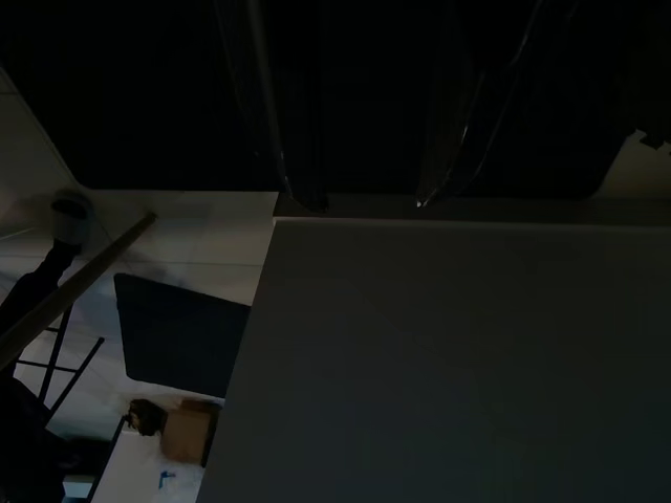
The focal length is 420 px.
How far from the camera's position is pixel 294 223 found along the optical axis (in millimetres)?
938

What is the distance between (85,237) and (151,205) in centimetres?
23.1

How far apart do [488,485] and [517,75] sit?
0.644 metres

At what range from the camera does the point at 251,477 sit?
0.599m

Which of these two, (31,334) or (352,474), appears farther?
(31,334)

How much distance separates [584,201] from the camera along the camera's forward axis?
932 millimetres

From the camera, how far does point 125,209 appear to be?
1093 millimetres

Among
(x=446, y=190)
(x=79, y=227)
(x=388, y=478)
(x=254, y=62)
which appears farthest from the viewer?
(x=79, y=227)

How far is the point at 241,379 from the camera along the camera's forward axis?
0.705 meters

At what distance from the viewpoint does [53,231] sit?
3.548ft

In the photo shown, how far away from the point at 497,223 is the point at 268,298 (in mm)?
516

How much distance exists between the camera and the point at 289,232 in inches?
36.20

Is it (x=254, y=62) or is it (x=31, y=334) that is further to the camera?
(x=31, y=334)

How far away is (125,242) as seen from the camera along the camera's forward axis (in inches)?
39.08

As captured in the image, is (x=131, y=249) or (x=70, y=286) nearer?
(x=70, y=286)

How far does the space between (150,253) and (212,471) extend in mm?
780

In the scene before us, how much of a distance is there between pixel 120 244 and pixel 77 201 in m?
0.205

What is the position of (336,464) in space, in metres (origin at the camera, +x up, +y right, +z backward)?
(-0.310, 0.000, -0.602)

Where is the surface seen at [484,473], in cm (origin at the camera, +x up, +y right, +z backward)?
(-31.2, 21.1, -58.1)

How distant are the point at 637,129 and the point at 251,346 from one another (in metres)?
0.846

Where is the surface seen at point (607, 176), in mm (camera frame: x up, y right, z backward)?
(165, 584, -887)

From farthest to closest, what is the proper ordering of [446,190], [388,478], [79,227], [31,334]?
[79,227], [31,334], [388,478], [446,190]

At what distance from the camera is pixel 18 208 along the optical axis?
1.121 metres
